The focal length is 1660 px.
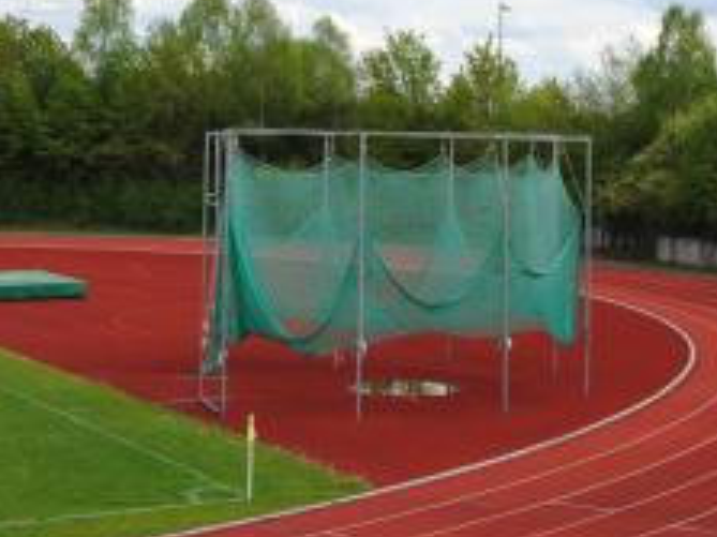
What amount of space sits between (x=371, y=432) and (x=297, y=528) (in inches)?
328

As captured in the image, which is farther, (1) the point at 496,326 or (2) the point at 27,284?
(2) the point at 27,284

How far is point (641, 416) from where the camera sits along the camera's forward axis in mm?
34736

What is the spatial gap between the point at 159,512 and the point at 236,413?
9658mm

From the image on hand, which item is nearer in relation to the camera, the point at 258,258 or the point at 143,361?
the point at 258,258

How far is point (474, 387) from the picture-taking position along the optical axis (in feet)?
128

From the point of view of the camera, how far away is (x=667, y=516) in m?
25.6

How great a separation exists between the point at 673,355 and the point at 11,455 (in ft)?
67.0

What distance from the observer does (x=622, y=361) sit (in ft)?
141

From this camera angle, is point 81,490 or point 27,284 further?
point 27,284

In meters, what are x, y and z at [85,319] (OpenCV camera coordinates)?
(-8.27, 1.53, 51.22)

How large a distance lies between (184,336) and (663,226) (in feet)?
116

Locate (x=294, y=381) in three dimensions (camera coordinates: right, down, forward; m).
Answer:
(-1.49, 2.62, 39.43)

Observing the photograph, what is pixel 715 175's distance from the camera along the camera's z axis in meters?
73.4

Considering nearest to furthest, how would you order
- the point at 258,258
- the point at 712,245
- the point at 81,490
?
the point at 81,490, the point at 258,258, the point at 712,245

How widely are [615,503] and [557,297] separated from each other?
10193mm

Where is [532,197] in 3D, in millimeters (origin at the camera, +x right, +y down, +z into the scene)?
(3793, -1540, 36128)

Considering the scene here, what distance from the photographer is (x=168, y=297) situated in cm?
5853

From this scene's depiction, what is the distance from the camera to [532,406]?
36.1m

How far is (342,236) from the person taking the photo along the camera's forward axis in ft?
112

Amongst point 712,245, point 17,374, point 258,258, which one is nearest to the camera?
point 258,258

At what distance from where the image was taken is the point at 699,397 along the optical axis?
3726 centimetres

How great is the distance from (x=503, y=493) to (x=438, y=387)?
37.9 ft
